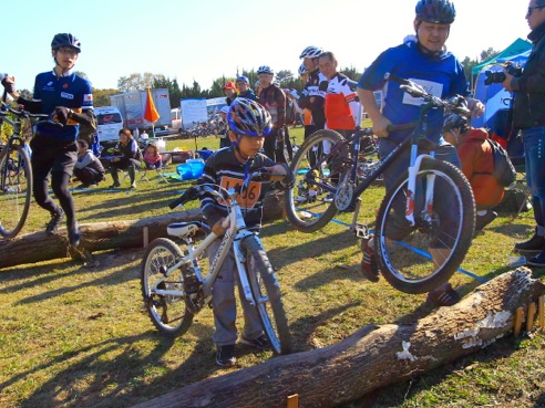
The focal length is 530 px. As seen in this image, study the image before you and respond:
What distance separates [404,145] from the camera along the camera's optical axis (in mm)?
4083

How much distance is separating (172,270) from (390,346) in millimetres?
1888

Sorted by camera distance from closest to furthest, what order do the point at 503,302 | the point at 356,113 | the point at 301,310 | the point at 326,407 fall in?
1. the point at 326,407
2. the point at 503,302
3. the point at 301,310
4. the point at 356,113

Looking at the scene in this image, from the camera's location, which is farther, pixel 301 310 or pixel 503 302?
pixel 301 310

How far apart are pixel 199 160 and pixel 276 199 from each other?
23.4 feet

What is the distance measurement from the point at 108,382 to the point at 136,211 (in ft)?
22.0

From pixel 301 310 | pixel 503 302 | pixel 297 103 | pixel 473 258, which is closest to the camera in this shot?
pixel 503 302

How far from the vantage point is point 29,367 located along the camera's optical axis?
4.18 meters

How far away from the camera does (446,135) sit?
516 centimetres

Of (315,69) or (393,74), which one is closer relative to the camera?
(393,74)

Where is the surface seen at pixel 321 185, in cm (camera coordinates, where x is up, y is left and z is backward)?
(21, -56, -602)

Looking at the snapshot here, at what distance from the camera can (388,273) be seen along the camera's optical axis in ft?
12.6

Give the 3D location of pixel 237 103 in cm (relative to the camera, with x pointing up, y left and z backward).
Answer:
(74, 26, -386)

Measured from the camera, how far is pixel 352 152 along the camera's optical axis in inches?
225

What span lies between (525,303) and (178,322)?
280cm

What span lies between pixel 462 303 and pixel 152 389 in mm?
2380

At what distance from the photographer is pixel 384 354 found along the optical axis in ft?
11.4

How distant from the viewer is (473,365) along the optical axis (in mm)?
3802

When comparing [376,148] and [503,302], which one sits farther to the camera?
[376,148]

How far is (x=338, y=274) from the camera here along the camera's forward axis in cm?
580

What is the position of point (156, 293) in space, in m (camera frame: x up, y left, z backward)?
(-0.78, 1.01, -4.56)

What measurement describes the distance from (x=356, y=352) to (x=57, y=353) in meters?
2.59

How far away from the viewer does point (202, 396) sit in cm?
295
